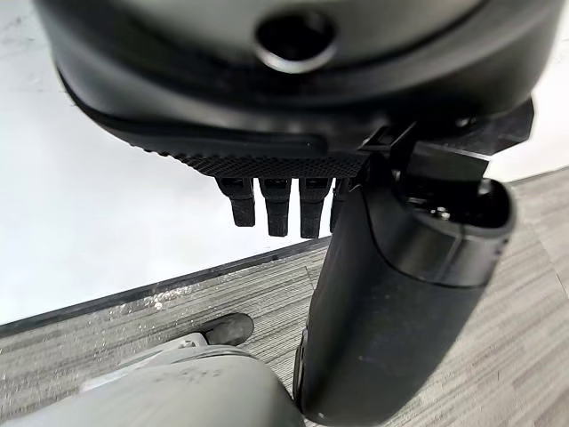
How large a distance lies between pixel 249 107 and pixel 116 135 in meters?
0.03

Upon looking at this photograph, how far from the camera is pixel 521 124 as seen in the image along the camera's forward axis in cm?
5.0

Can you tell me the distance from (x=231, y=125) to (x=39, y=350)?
0.62 m

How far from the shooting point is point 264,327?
56.3 cm

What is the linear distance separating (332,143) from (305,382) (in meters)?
0.07

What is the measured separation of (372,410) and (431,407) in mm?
732

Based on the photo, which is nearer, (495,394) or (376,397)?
(376,397)

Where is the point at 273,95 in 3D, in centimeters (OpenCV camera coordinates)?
(-0.4, -2.3, 4.8)

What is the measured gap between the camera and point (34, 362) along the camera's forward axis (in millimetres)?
440

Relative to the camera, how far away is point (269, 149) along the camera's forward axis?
6.0cm

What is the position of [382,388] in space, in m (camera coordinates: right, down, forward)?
(0.022, 0.042, 0.069)

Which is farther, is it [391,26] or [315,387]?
[315,387]

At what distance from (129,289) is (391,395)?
22.72 inches

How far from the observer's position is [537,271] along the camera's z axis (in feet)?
3.01

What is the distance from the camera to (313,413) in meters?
0.08

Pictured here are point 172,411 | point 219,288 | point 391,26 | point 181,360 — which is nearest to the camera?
point 391,26

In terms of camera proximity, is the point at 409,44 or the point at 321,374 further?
the point at 321,374

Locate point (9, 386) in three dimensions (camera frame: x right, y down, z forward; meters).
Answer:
(-0.470, 0.266, 0.422)

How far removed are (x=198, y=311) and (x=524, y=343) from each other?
3.026 ft

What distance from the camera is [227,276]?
567 mm

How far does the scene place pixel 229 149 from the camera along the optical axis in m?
0.06

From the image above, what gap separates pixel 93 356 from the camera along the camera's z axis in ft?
1.53

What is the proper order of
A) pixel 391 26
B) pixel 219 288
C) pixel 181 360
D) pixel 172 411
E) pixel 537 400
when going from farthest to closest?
pixel 537 400
pixel 219 288
pixel 181 360
pixel 172 411
pixel 391 26
